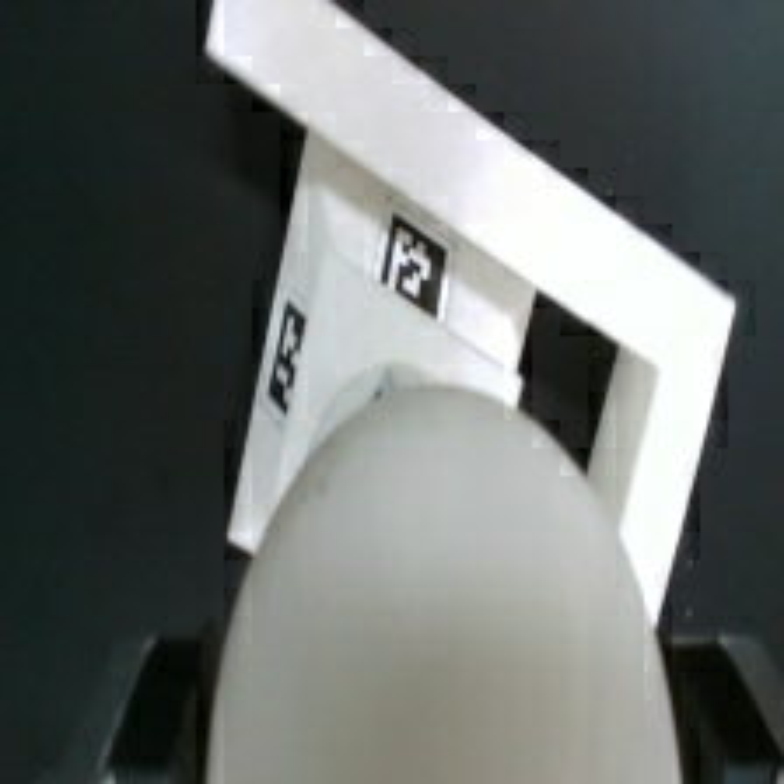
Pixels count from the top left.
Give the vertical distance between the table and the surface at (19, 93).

Its height is 0.0 cm.

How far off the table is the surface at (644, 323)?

It's 3.0 cm up.

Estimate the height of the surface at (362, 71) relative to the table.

It's 3.1 cm up.

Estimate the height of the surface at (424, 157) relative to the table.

It's 3.1 cm up.

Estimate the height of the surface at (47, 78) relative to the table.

Its height is 0.0 cm.

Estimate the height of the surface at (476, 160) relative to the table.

Its height is 3.1 cm.

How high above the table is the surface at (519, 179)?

Its height is 3.1 cm.

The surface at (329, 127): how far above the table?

It's 3.1 cm up.

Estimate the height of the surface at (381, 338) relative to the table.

Its height is 6.3 cm.

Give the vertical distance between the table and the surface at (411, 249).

It's 1.6 cm up.

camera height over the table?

It's 20.1 cm up.

